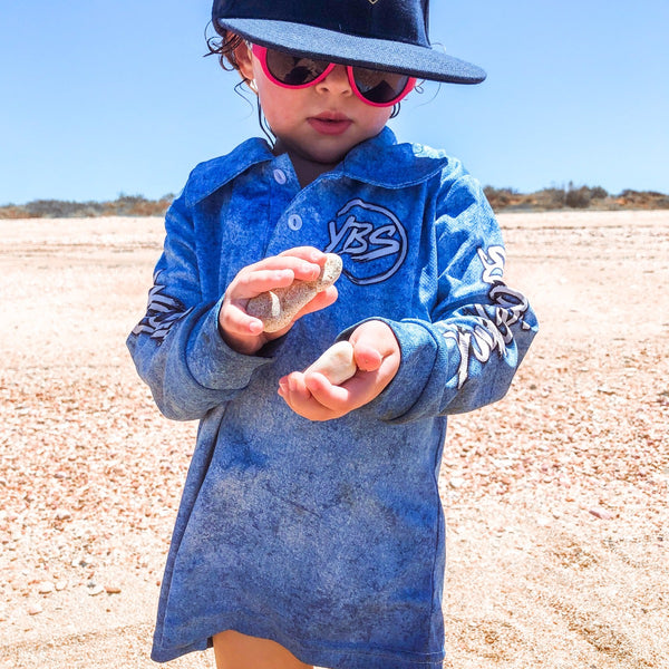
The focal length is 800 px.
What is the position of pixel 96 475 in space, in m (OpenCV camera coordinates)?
(-1.22, 0.72, 4.12)

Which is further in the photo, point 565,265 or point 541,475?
point 565,265

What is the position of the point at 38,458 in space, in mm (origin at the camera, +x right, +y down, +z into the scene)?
(-1595, 670, 4316)

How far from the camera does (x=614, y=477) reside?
4.02 meters

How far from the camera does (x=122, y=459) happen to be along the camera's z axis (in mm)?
4309

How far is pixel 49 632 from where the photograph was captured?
2.93 meters

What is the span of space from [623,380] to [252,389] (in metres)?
4.22

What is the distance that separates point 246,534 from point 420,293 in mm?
632

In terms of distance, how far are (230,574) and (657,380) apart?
168 inches

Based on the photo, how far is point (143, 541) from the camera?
11.5 feet

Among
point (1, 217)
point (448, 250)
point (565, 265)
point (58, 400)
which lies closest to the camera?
point (448, 250)

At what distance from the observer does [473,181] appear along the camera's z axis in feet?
5.88

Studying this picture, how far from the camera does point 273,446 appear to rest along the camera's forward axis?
1.67 m

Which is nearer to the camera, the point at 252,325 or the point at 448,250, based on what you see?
the point at 252,325

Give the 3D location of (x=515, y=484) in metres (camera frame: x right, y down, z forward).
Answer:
(0.90, 0.75, 3.99)

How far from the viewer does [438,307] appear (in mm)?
1683

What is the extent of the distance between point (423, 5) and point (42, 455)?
11.3ft

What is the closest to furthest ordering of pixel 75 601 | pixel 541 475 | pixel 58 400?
pixel 75 601 → pixel 541 475 → pixel 58 400

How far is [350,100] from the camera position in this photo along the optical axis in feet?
5.36

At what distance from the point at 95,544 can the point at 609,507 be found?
2333mm

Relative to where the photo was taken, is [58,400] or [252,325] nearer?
[252,325]

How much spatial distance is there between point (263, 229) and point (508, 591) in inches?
80.9

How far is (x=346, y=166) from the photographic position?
1.65m
